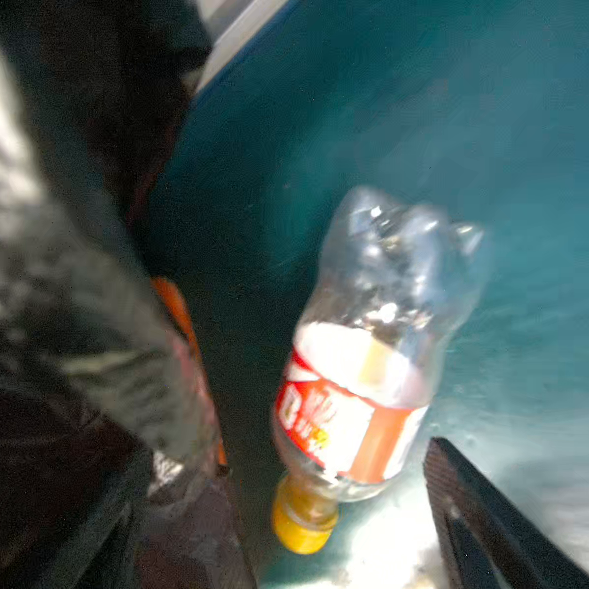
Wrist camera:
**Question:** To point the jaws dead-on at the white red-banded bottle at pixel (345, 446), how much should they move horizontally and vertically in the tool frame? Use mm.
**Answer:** The gripper should go 27mm to the right and 22mm down.

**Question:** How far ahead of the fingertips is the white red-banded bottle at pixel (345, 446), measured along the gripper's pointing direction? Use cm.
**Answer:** Looks like 2.1cm.

